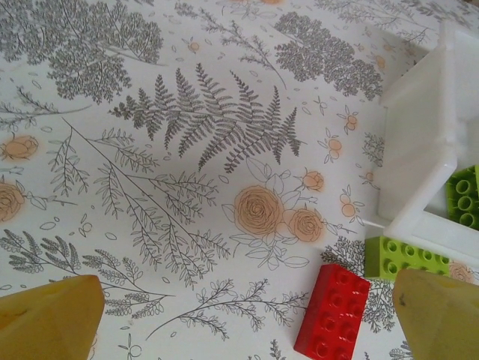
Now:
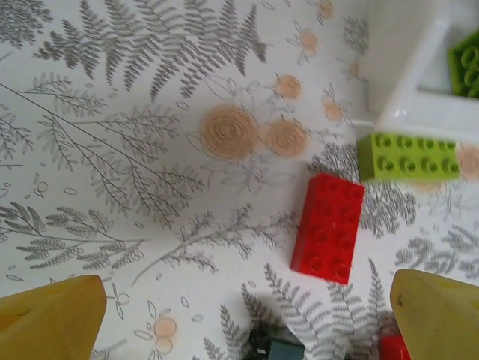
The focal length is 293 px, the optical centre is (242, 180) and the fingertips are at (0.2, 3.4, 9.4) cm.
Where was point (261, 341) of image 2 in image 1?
out of view
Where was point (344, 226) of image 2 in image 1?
[350, 317]
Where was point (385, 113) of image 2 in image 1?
[394, 222]
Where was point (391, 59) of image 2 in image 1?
[404, 179]
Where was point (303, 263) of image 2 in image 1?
[310, 347]
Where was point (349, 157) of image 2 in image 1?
[358, 253]
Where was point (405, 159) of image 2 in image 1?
[407, 265]
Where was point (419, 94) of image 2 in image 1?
[425, 213]
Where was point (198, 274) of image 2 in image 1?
[210, 338]
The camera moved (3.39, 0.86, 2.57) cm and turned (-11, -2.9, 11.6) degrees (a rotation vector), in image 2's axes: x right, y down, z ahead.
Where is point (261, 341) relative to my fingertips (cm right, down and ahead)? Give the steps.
In image 1: out of view, so can't triangulate
Estimated depth ≈ 15.5 cm
Right of the camera = (x - centre x) · depth / focal length = (261 - 242) · 15.5 / 293 = 1.0 cm
Down from the camera = (y - centre y) · depth / focal length = (341 - 180) · 15.5 / 293 = 8.5 cm
From the fingertips = (right, down, depth) - fingertips = (1.0, 8.5, 15.5) - (0.2, 3.4, 9.4) = (0.8, 5.1, 6.1) cm
Between the fingers? no
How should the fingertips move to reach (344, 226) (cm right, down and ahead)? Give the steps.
In image 1: (350, 317)
Lens distortion: small
With the camera's turn undone = (350, 317) rotated by (11, 2.9, -11.6) degrees = (379, 232)
Disparity in x = 379 - 344 = 35 px
Pixels from centre = 379 - 242 = 137 px
Depth = (focal length · move right - pixels from centre · move ahead) / disparity = (293 · 3.39 - 137 · 2.57) / 35 = (993.27 - 352.09) / 35 = 641.18 / 35 = 18.3 cm
Right of the camera = (x - centre x) · depth / focal length = (344 - 242) · 18.3 / 293 = 6.4 cm
Down from the camera = (y - centre y) · depth / focal length = (226 - 180) · 18.3 / 293 = 2.9 cm
From the fingertips = (right, down, depth) - fingertips = (6.4, 2.9, 18.3) - (0.2, 3.4, 9.4) = (6.2, -0.5, 8.9) cm
Between the fingers? no
